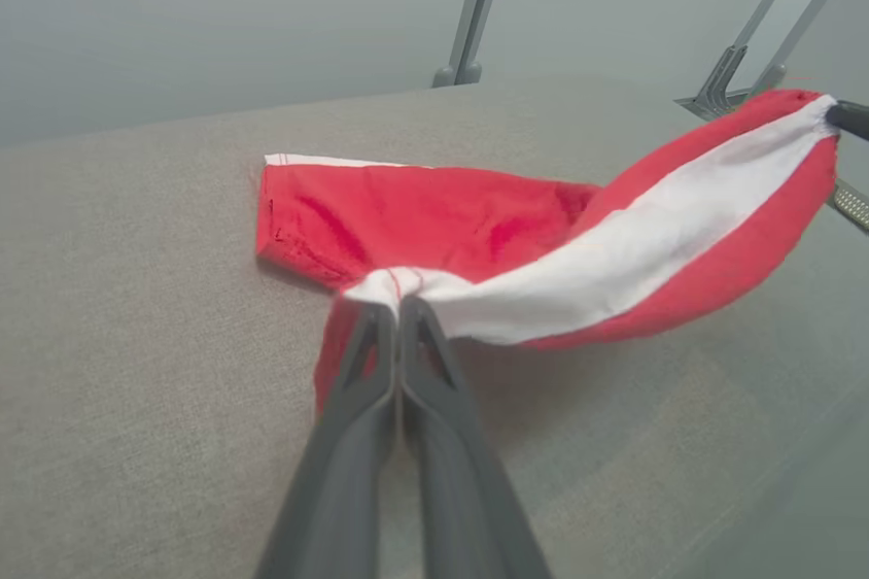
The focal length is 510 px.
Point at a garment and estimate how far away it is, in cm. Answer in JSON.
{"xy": [673, 245], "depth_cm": 18.9}
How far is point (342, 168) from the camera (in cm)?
42.0
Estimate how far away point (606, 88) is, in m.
0.76
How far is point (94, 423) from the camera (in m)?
0.26
